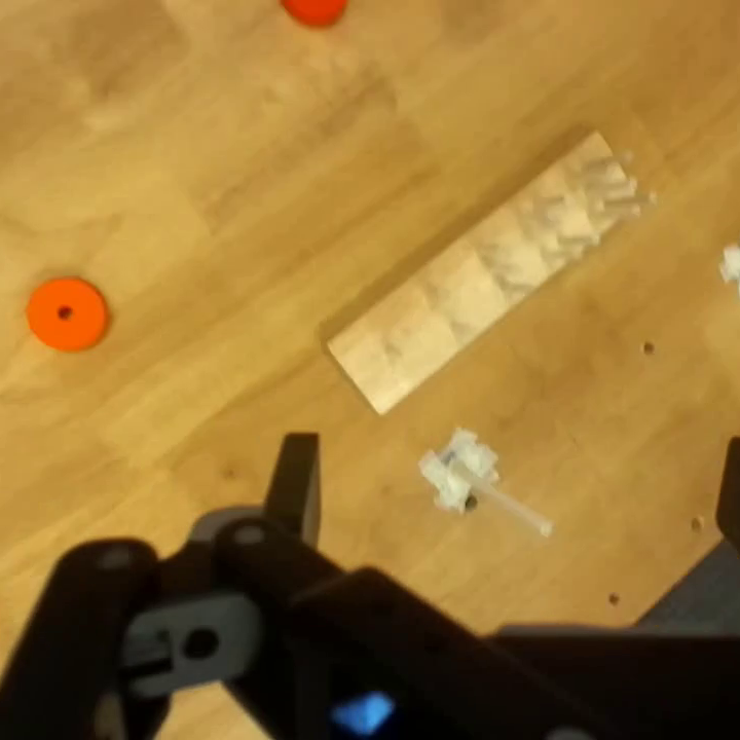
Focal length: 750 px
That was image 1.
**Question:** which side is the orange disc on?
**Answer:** left

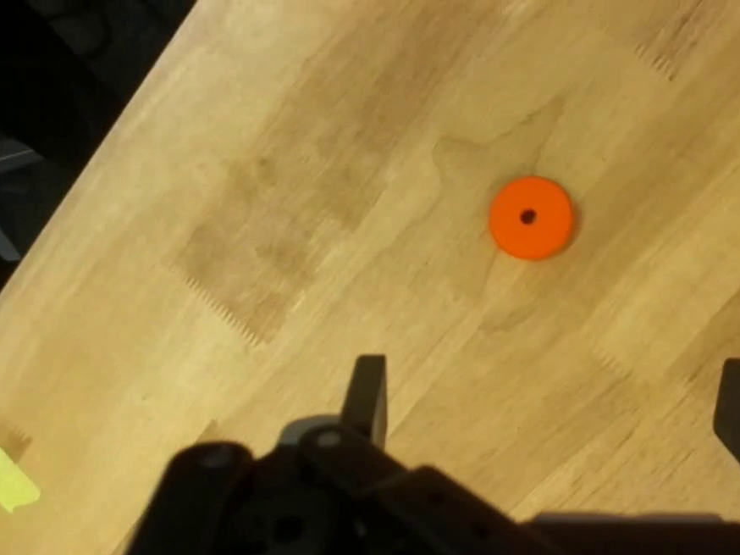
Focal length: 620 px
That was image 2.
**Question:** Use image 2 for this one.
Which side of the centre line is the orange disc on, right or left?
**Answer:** right

